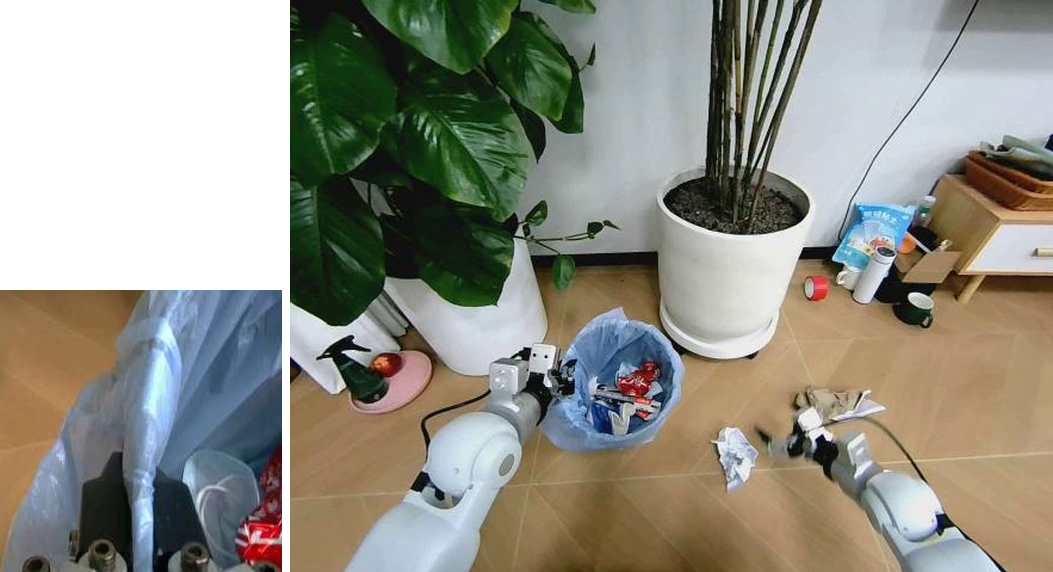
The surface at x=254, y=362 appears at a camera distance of 7.9 in.
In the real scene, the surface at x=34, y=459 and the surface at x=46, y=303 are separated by 11.7 in, point to point.
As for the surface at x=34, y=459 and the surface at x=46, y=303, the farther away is the surface at x=46, y=303.
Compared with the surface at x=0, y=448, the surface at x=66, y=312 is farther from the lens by 6.7 in.
